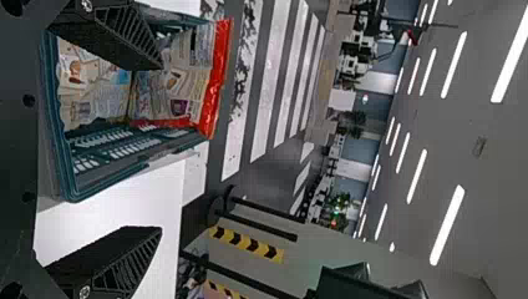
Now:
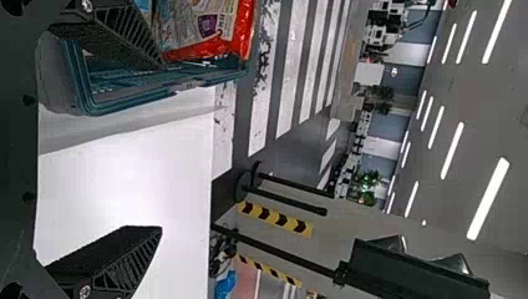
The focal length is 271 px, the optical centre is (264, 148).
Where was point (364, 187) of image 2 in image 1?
[336, 209]
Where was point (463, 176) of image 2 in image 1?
[427, 201]
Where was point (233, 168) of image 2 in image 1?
[206, 193]
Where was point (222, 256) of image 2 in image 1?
[191, 282]
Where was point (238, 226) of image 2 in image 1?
[208, 251]
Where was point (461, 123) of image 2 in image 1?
[424, 150]
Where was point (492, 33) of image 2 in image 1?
[449, 70]
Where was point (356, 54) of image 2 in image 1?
[330, 82]
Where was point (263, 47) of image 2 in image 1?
[240, 76]
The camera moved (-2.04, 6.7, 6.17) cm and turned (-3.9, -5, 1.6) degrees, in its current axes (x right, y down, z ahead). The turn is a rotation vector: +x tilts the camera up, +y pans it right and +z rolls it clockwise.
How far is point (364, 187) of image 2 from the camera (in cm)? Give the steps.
Match in image 1: (336, 209)
Lens distortion: small
Corrected for the turn = (336, 209) rotated by (3.9, 5, -1.6) degrees = (362, 189)
Parallax in x = 362 - 364 = -2 px, too small to triangulate
Estimated depth: about 1062.8 cm
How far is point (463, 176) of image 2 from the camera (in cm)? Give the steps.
Match in image 1: (427, 201)
Lens distortion: small
Corrected for the turn = (427, 201) rotated by (3.9, 5, -1.6) degrees = (460, 180)
Parallax in y = 180 - 176 = 4 px, too small to triangulate
Estimated depth: about 459.4 cm
